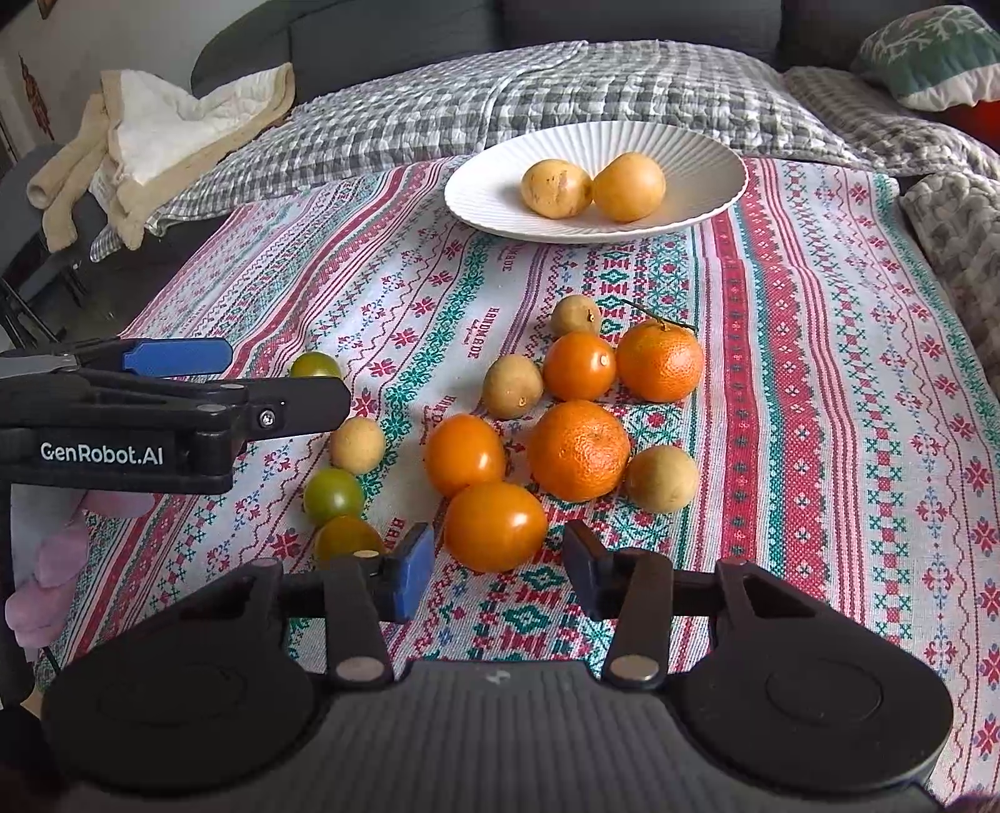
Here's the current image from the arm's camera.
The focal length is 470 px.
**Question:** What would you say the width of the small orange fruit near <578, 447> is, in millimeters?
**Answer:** I'd say 37mm.

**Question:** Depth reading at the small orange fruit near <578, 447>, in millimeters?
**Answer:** That's 161mm.

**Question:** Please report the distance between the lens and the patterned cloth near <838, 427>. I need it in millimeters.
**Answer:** It's about 157mm away.

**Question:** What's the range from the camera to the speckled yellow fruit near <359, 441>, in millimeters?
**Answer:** Estimated at 199mm.

